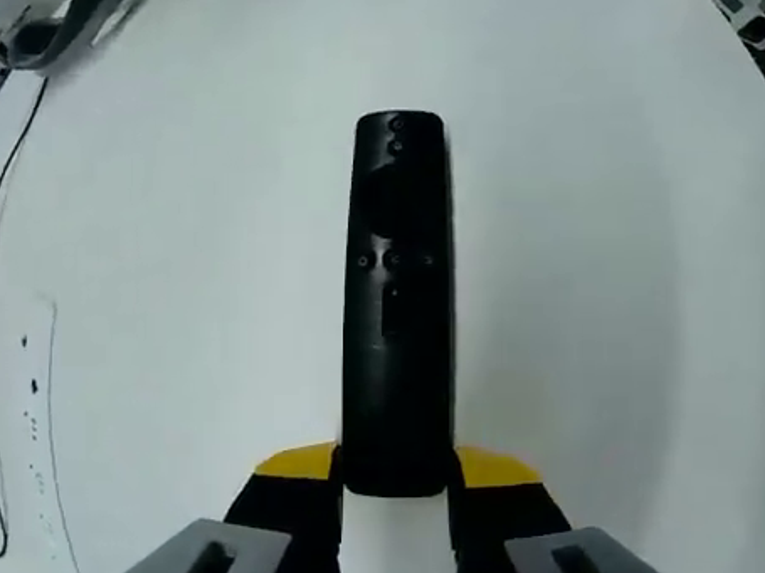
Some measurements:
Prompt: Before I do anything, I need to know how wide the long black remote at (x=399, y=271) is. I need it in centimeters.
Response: Just about 3.6 cm.

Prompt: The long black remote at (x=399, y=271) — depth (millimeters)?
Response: That's 118 mm.

